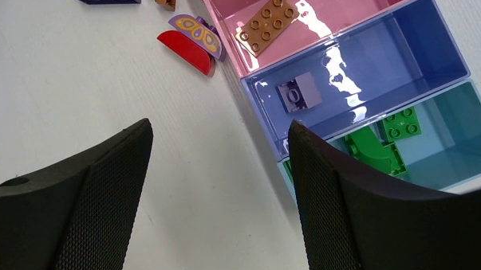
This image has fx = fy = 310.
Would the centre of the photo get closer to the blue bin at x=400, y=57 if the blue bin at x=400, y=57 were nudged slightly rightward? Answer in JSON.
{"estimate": "no"}
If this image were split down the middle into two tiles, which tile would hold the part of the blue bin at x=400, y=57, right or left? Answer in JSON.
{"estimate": "right"}
